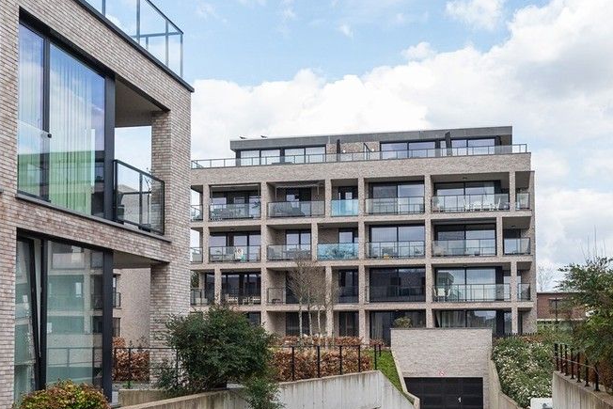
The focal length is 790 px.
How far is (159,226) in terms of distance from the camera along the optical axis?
17071 millimetres

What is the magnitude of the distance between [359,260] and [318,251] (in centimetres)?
249

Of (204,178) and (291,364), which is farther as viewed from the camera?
(204,178)

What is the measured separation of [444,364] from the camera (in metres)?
40.3

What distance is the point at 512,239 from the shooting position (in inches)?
1786

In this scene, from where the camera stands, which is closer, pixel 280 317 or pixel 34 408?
pixel 34 408

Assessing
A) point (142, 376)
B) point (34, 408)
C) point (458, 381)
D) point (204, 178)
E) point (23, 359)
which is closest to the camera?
point (34, 408)

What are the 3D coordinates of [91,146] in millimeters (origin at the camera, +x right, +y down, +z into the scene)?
(-3798, -981, 14769)

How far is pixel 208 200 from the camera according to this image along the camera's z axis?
48.4 meters

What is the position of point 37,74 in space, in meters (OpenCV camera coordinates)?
(-4.22, -1.99, 13.31)

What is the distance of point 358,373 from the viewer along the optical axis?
20.3m

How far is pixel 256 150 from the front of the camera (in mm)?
53421

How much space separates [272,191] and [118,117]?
97.5 ft

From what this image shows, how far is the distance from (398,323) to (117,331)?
1458 centimetres

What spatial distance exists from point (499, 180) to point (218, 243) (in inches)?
666

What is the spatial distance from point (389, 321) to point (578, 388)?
3113 cm

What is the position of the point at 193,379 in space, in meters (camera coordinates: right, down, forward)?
(-1.73, 2.70, 12.09)

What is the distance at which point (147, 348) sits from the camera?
16.0 m

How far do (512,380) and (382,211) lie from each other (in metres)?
15.7

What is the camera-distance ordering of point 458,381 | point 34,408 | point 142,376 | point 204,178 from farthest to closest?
1. point 204,178
2. point 458,381
3. point 142,376
4. point 34,408

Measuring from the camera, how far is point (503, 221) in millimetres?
44148

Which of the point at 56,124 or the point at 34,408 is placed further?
the point at 56,124

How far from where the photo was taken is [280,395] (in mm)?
15113
